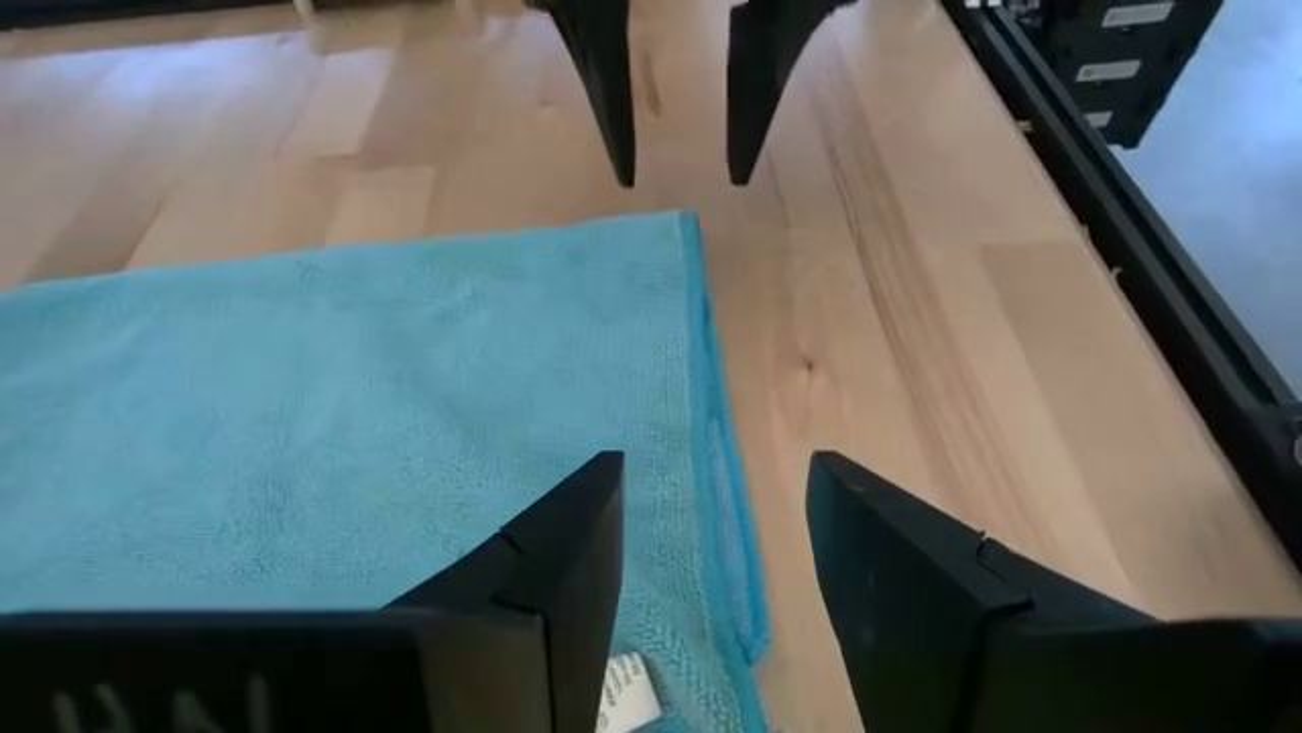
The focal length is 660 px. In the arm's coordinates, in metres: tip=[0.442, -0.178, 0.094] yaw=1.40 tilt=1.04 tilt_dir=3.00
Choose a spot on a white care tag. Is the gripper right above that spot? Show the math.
White care tag: pixel (625, 701)
Where the gripper would land: (714, 660)
Offset right in the image ≈ -0.025 m
Offset up in the image ≈ -0.010 m
Image right, in the arm's axes = (cos(yaw), sin(yaw)) = (cos(1.40), sin(1.40)) = (0.170, 0.985)
Image up, in the arm's axes = (-sin(yaw), cos(yaw)) = (-0.985, 0.170)
Move = offset right * image right + offset up * image up = -0.025 * (0.170, 0.985) + (-0.010) * (-0.985, 0.170) = (0.006, -0.026) m
New position = tip + move = (0.442, -0.178) + (0.006, -0.026) = (0.448, -0.204) m
Distance to move = sqrt(0.006^2 + (-0.026)^2) = 0.027 m
Lined up (within 0.02 m)? 0.027 >= 0.02, so no
